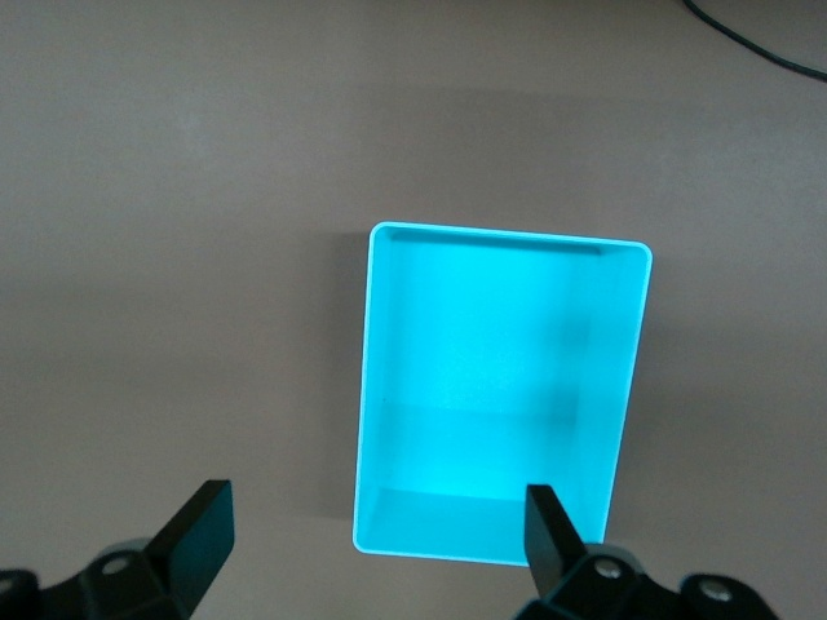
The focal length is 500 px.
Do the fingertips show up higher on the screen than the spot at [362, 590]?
yes
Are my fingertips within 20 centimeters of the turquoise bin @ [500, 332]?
no
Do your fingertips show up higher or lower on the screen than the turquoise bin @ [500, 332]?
lower
